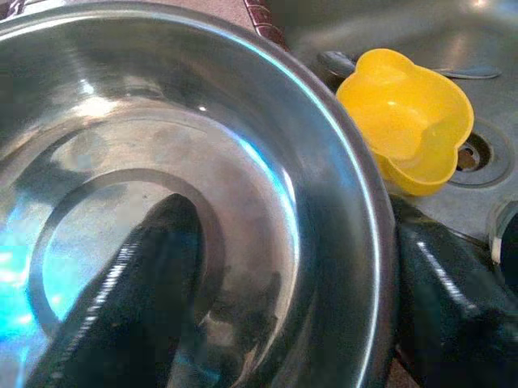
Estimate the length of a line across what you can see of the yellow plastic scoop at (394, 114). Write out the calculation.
True size ~ 10.6 cm
Edge pixels: (342, 84), (457, 152)
Size in the image = sqrt((457 - 342)**2 + (152 - 84)**2) = 134 px
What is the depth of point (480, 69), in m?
0.352
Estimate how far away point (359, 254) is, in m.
0.077
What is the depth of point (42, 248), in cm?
11.3
